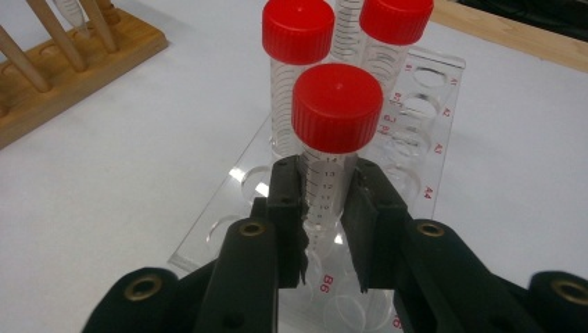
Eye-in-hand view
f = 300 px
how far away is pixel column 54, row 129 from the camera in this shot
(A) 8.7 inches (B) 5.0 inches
(A)

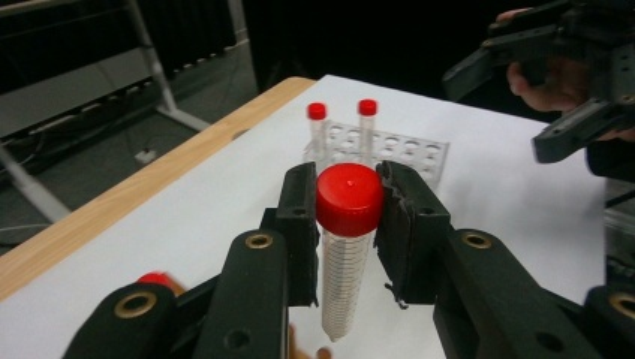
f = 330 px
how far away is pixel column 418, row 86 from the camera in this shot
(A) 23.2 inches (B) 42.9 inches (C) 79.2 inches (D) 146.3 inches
(B)

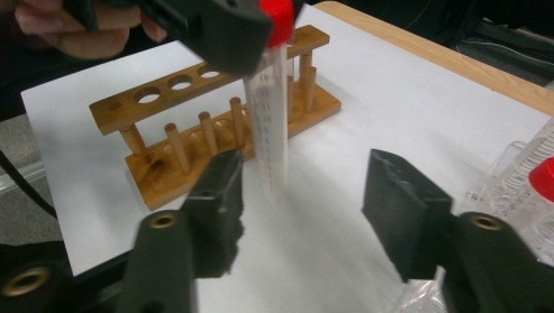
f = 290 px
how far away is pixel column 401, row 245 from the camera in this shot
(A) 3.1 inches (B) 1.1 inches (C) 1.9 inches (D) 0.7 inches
(A)

